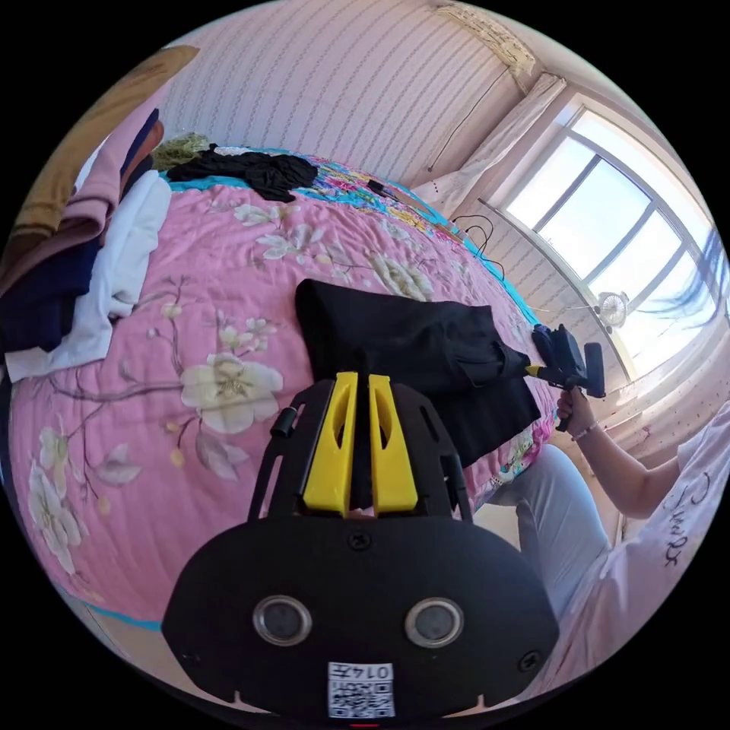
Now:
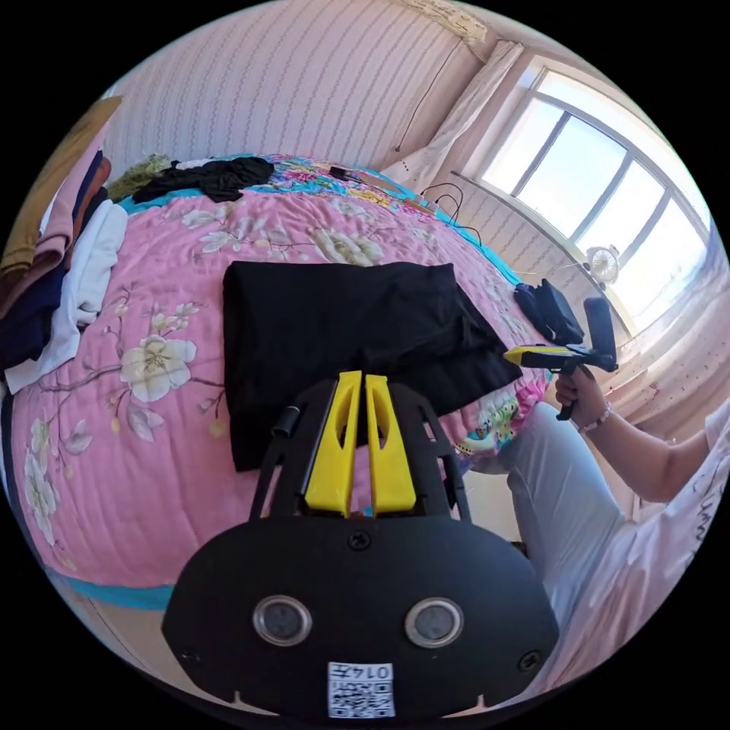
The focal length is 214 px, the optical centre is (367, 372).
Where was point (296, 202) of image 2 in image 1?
[350, 217]
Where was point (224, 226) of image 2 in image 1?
[280, 231]
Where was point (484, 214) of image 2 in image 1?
[505, 246]
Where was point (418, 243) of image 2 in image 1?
[456, 277]
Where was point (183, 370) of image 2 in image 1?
[270, 401]
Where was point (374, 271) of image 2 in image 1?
[432, 310]
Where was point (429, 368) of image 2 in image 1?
[478, 410]
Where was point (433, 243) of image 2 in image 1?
[467, 278]
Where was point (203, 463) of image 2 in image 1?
hidden
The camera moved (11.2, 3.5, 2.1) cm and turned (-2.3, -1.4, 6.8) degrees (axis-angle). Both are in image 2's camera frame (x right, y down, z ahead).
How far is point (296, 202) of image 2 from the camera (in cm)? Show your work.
Same point in image 1: (350, 217)
Lens distortion: too large to triangulate
Depth ≈ 47.9 cm
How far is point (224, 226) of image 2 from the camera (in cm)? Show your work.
Same point in image 1: (280, 231)
Lens distortion: too large to triangulate
Depth ≈ 35.4 cm
